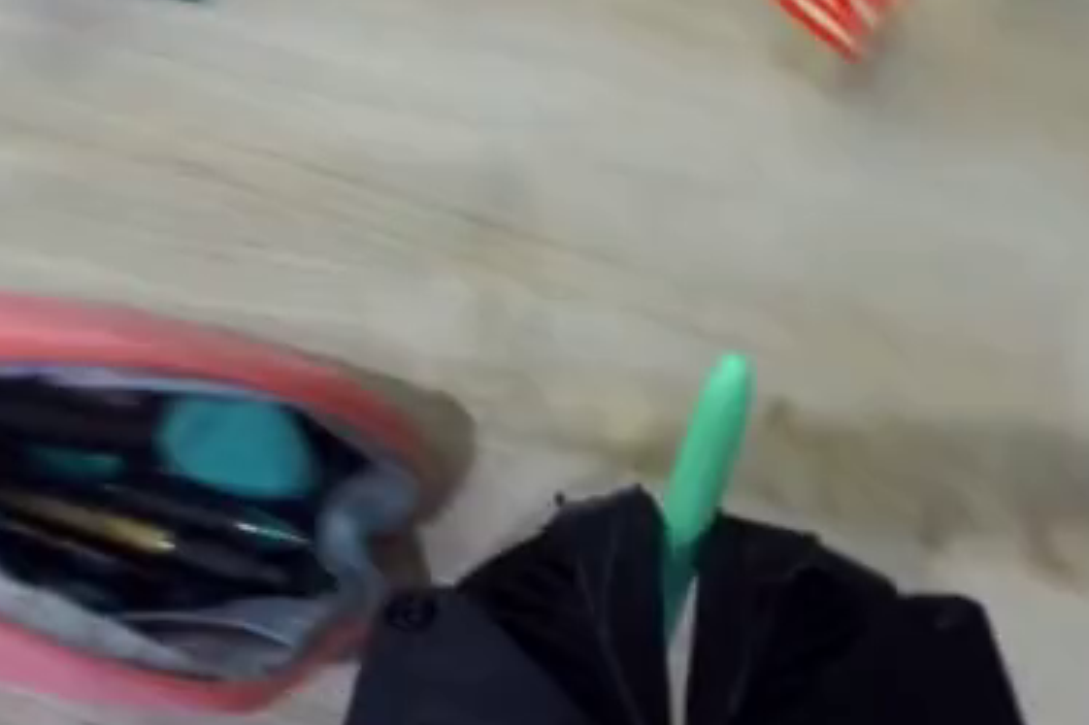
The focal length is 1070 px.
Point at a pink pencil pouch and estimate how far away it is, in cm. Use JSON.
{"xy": [85, 490], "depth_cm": 29.1}
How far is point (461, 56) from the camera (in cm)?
33.7
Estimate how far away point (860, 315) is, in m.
0.334
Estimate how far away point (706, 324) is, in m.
0.333
